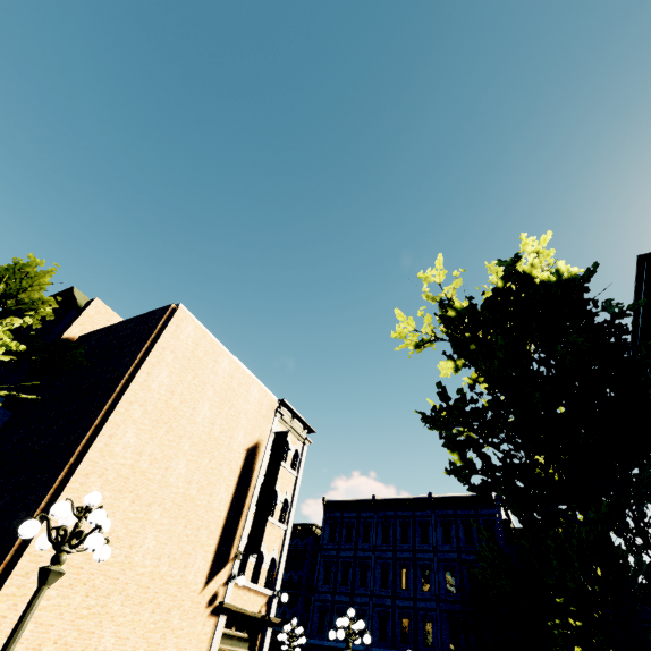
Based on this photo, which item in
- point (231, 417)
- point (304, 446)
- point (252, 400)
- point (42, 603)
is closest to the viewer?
point (42, 603)

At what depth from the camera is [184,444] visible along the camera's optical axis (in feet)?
44.2

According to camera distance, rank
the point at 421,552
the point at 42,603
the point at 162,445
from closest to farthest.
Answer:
the point at 42,603 → the point at 162,445 → the point at 421,552

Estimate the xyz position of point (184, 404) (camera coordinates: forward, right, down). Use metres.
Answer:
(13.85, -5.26, 2.97)

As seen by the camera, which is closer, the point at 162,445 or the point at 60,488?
the point at 60,488

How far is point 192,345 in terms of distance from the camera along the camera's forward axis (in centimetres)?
1482

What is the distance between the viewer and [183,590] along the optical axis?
12179 millimetres

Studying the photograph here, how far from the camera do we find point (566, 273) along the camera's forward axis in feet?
22.0

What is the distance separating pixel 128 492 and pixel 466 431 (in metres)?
10.1

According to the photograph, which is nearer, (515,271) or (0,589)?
(515,271)

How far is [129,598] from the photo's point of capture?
35.1ft

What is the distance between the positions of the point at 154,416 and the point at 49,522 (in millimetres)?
7244

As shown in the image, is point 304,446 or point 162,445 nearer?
point 162,445

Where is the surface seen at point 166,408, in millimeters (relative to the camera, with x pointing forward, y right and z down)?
(13126, -5613, 2967)

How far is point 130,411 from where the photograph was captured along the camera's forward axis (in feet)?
39.3

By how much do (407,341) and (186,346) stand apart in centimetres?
889

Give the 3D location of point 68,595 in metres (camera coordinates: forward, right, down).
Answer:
(9.48, -6.43, 6.80)

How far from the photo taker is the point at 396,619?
85.2 feet

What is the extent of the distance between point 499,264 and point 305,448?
51.5 ft

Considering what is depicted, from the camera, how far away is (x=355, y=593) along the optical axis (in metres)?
28.2

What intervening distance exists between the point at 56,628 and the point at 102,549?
5.54 metres

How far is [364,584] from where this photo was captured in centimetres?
2843

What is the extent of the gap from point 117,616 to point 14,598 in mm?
2855
